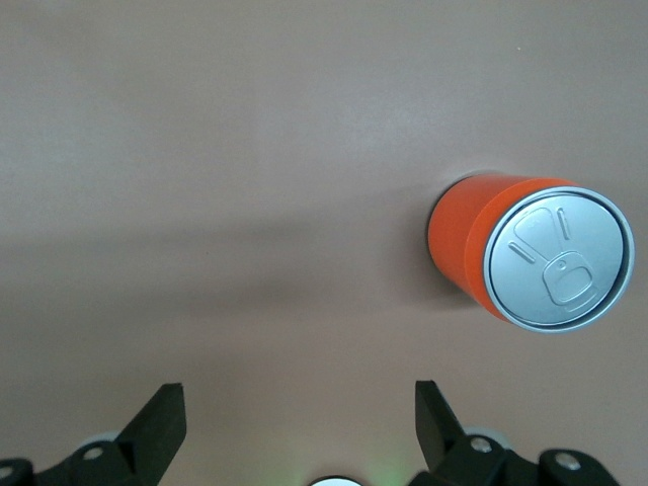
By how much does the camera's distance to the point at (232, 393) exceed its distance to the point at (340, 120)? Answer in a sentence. It's 9.2 centimetres farther away.
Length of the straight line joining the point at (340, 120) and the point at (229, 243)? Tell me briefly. Around 25.8 centimetres.
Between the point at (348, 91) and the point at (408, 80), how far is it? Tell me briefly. Around 8.9 centimetres.
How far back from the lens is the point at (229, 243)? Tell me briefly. Looks like 62.6 centimetres.
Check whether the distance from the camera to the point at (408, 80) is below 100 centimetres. Yes
